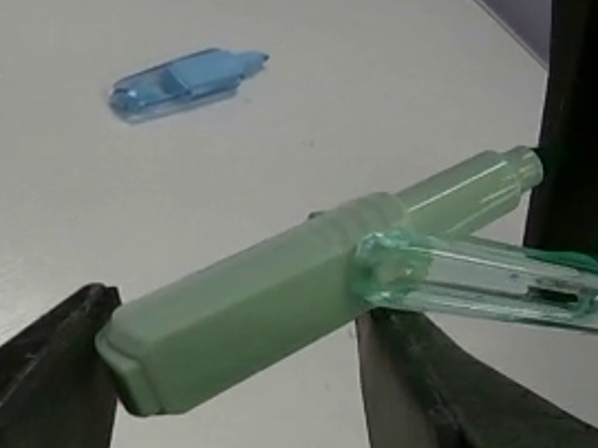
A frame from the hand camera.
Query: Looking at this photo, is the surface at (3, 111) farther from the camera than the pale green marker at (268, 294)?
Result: yes
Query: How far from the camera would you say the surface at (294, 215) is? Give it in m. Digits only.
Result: 0.456
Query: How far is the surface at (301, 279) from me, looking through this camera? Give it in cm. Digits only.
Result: 12.3
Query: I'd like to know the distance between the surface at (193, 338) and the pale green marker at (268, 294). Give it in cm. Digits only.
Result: 1.2
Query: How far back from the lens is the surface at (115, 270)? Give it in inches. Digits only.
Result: 14.9
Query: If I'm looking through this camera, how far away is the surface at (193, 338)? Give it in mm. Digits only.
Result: 118
